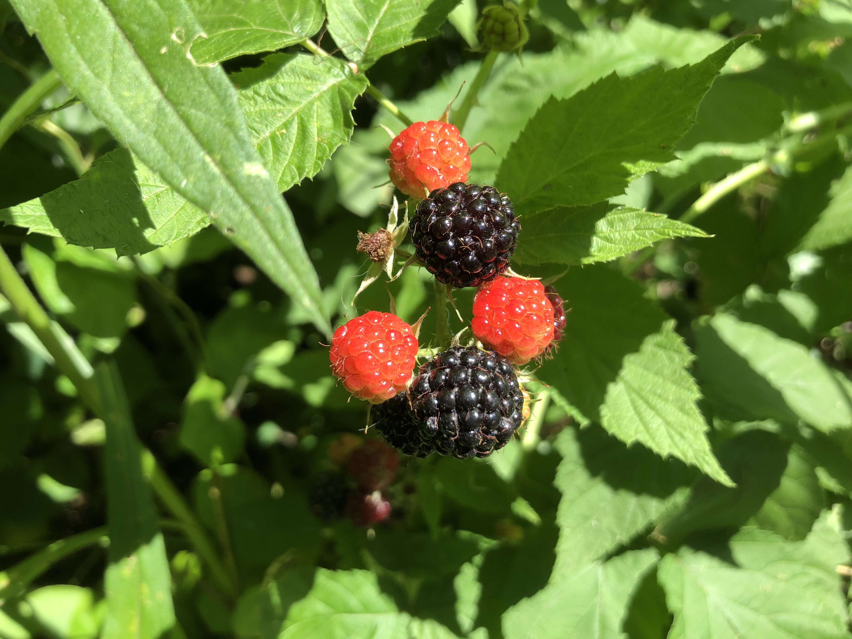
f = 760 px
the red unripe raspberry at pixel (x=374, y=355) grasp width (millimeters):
11
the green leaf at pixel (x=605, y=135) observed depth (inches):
4
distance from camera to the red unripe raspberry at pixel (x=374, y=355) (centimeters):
9
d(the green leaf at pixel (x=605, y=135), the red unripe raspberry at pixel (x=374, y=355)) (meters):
0.04
